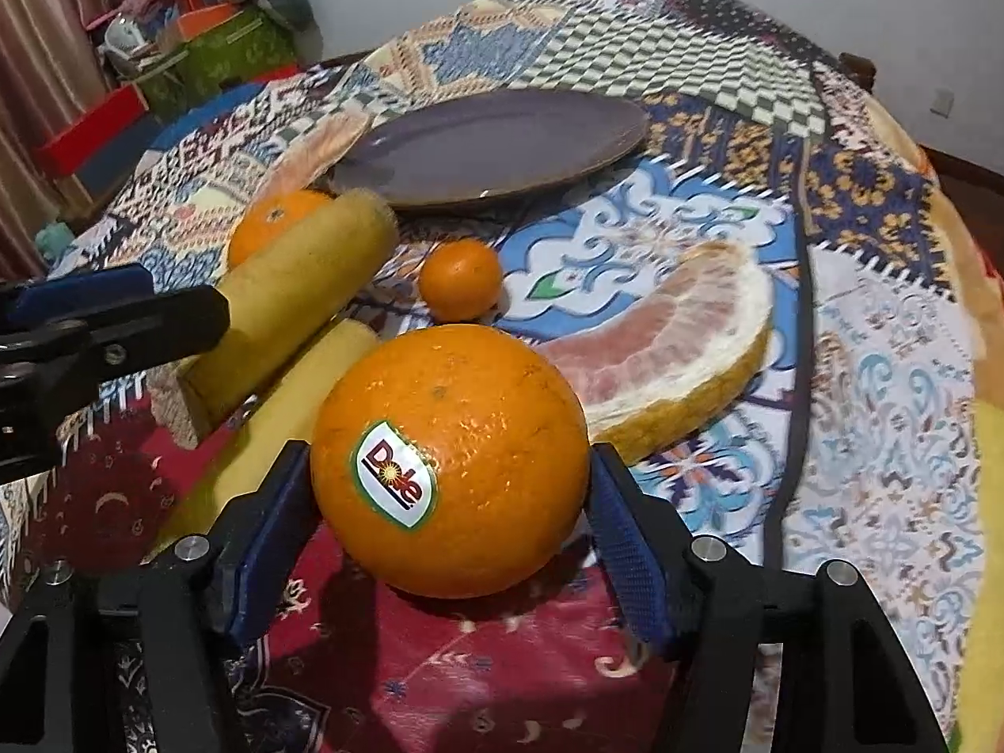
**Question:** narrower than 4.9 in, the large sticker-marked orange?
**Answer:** yes

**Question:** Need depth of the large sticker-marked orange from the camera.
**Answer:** roughly 3.4 in

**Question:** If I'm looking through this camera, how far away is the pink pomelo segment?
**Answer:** roughly 5.5 in

